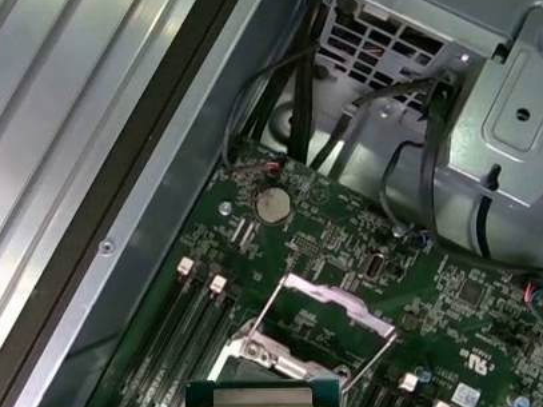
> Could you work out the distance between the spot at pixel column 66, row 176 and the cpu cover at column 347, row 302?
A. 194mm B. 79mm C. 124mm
A.
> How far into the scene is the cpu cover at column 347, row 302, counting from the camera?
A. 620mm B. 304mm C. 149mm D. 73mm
B.
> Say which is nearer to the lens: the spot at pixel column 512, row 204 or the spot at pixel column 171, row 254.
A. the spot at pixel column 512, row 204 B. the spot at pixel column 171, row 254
A.
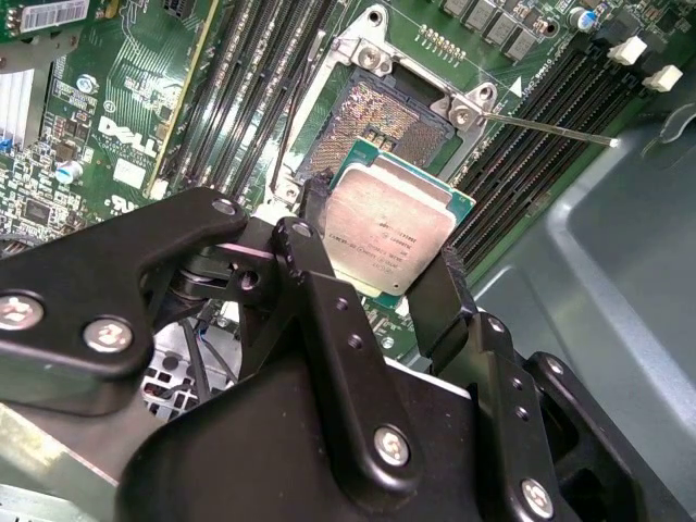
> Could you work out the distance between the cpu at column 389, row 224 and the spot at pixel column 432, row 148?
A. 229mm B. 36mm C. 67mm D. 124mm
C.
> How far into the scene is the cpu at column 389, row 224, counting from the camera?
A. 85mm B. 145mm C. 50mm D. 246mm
B.
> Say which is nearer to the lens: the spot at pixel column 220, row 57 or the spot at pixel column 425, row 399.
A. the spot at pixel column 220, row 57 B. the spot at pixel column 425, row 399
B.
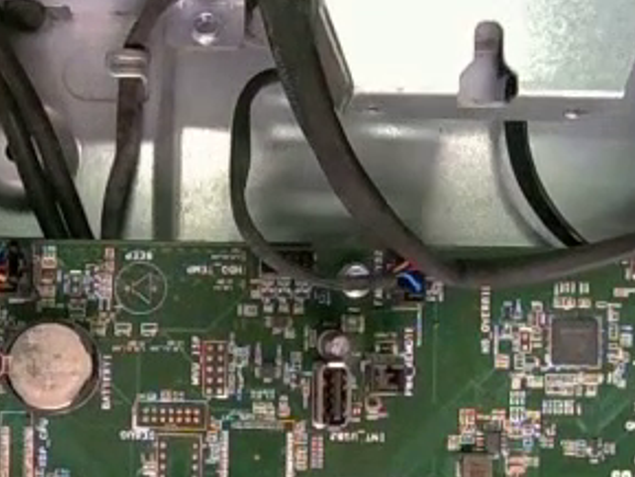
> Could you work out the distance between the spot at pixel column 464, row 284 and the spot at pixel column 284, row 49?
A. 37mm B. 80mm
B.
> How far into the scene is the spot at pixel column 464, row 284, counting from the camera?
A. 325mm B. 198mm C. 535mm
B.
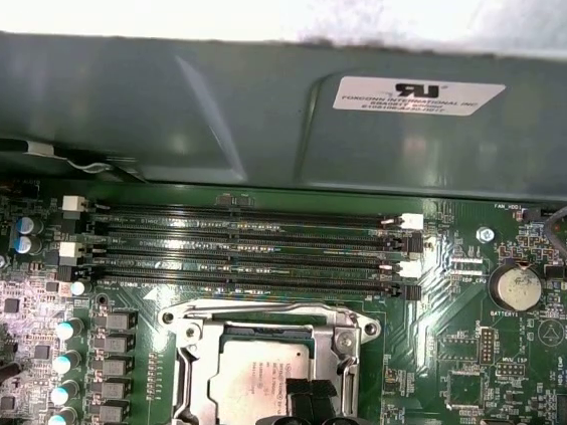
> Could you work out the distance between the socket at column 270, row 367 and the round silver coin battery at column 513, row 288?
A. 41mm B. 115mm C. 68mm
B.
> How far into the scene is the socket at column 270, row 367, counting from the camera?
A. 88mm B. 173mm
B.
